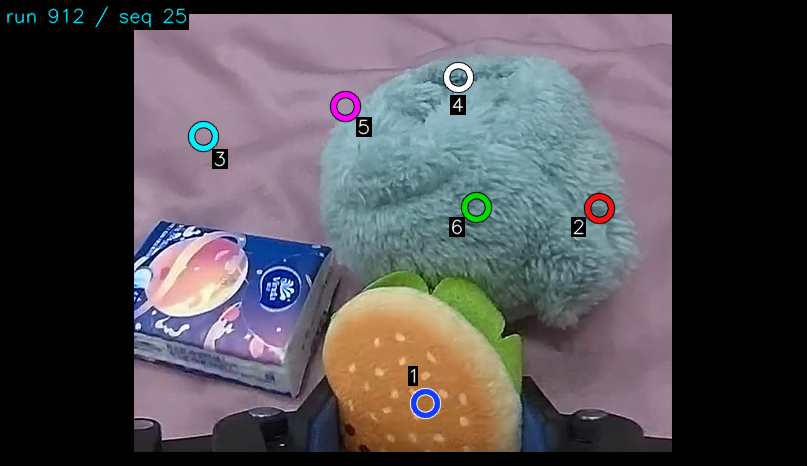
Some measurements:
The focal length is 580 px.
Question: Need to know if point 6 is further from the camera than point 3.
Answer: no

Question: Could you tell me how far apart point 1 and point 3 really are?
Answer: roughly 18.4 cm

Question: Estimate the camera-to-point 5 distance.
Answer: roughly 24.1 cm

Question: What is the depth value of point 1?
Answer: roughly 11.2 cm

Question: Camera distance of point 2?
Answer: roughly 13.5 cm

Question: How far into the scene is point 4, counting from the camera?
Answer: roughly 17.2 cm

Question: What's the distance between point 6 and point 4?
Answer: roughly 5.6 cm

